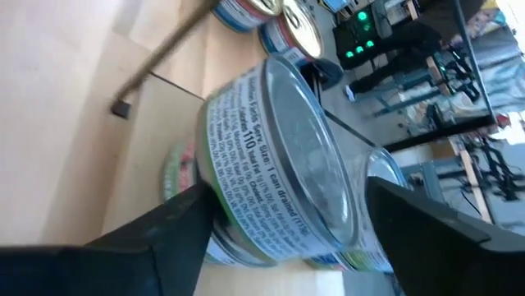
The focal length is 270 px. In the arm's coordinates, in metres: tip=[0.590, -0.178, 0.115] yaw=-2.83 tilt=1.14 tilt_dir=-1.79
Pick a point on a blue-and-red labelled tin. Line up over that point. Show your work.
Blue-and-red labelled tin: at (243, 15)
Spot straight below the gripper: (158, 232)
Error right in the picture ≈ 0.026 m
Error up in the picture ≈ 0.220 m
Picture right, in the arm's axes = (cos(yaw), sin(yaw)) = (cos(-2.83), sin(-2.83)) = (-0.952, -0.307)
Picture up, in the arm's axes = (-sin(yaw), cos(yaw)) = (0.307, -0.952)
Move = error right · picture right + error up · picture up = 0.026 · (-0.952, -0.307) + 0.220 · (0.307, -0.952) = (0.043, -0.217) m
Goal = tip + move = (0.590, -0.178) + (0.043, -0.217) = (0.633, -0.395) m
Distance to move = √(0.043² + (-0.217)²) = 0.221 m
Lined up before the move (within 0.02 m)? 0.221 ≥ 0.02, so no
